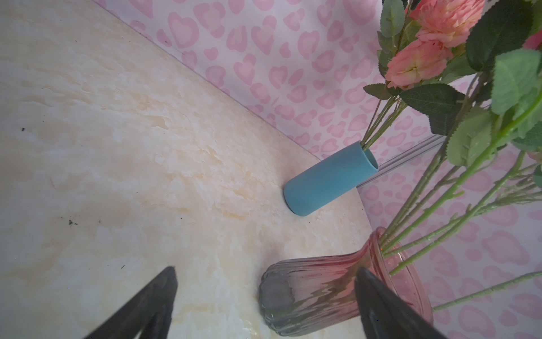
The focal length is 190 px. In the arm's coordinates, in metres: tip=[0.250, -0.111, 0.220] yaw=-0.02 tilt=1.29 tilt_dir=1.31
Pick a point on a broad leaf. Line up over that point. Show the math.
Broad leaf: at (469, 141)
Spot straight below the gripper: (139, 322)
Offset right in the picture: about 0.168 m
Offset up in the picture: about 0.117 m
Picture right, in the arm's axes = (cos(yaw), sin(yaw)) = (cos(-0.02), sin(-0.02)) = (1.000, -0.020)
Picture up, in the arm's axes = (-sin(yaw), cos(yaw)) = (0.020, 1.000)
Move = offset right * picture right + offset up * picture up = 0.168 * (1.000, -0.020) + 0.117 * (0.020, 1.000) = (0.170, 0.114) m
New position = tip + move = (0.250, -0.111) + (0.170, 0.114) = (0.420, 0.003) m
Length of the move = sqrt(0.170^2 + 0.114^2) = 0.205 m
Lined up to begin with (within 0.02 m)? 0.205 >= 0.02, so no
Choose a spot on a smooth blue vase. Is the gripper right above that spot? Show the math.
Smooth blue vase: at (351, 166)
Spot straight below the gripper: (139, 322)
Offset right in the picture: about 0.254 m
Offset up in the picture: about 0.239 m
Picture right, in the arm's axes = (cos(yaw), sin(yaw)) = (cos(-0.02), sin(-0.02)) = (1.000, -0.020)
Picture up, in the arm's axes = (-sin(yaw), cos(yaw)) = (0.020, 1.000)
Move = offset right * picture right + offset up * picture up = 0.254 * (1.000, -0.020) + 0.239 * (0.020, 1.000) = (0.259, 0.234) m
New position = tip + move = (0.250, -0.111) + (0.259, 0.234) = (0.509, 0.123) m
Length of the move = sqrt(0.259^2 + 0.234^2) = 0.349 m
Lined up (within 0.02 m)? 0.349 >= 0.02, so no
